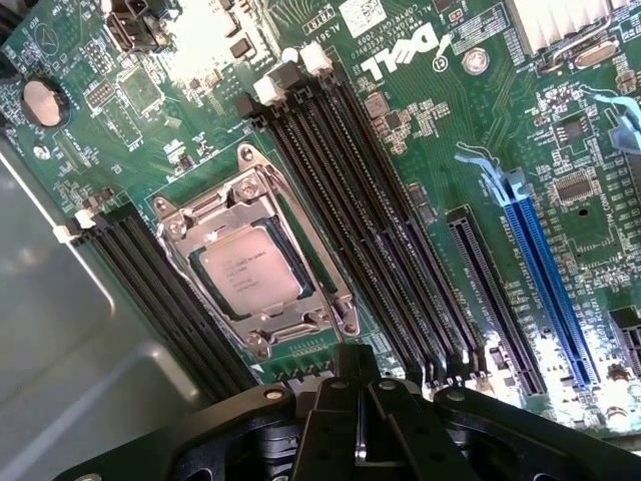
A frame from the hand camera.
pixel (290, 91) range from camera: 13.9 cm
depth gap pixel (94, 233) vs pixel (550, 145): 6.0 cm
pixel (114, 223) to pixel (574, 321) straight line: 20.1 cm
